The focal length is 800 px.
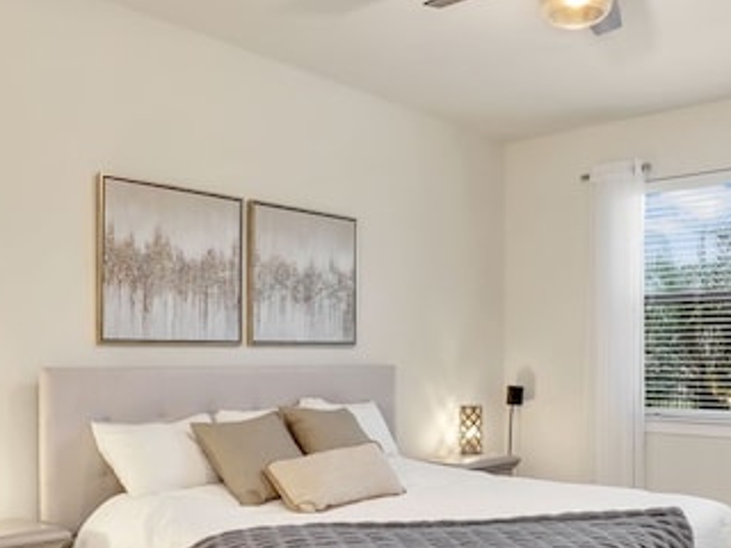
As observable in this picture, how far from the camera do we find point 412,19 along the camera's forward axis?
3715 millimetres

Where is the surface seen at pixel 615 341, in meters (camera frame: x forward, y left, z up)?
(4.87, -1.57, -0.42)

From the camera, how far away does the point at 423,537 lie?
8.22ft

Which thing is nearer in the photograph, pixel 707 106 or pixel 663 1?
pixel 663 1

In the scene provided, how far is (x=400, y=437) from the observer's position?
4.80 metres

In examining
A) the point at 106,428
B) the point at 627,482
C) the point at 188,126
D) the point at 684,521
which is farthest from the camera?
the point at 627,482

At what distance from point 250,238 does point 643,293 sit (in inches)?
96.8

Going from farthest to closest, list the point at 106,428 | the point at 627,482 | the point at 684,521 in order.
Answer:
the point at 627,482 → the point at 106,428 → the point at 684,521

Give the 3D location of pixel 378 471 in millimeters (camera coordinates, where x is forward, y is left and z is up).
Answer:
(3271, -56, -823)

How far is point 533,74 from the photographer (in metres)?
4.33

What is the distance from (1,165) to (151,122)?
2.30ft

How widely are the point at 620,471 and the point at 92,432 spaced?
3093mm

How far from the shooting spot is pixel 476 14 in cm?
364

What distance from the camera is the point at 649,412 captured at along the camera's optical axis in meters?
4.85

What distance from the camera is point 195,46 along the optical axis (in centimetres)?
397

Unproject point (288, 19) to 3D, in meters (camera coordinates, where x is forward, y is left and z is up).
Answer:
(3.76, 0.32, 1.11)

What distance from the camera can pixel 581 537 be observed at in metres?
2.50

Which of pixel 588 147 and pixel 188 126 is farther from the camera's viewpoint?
pixel 588 147

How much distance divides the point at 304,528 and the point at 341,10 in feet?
7.28

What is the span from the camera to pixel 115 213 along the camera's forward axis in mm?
3583

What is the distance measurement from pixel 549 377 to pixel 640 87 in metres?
1.95

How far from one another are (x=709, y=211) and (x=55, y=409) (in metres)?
3.74

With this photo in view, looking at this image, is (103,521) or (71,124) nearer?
(103,521)
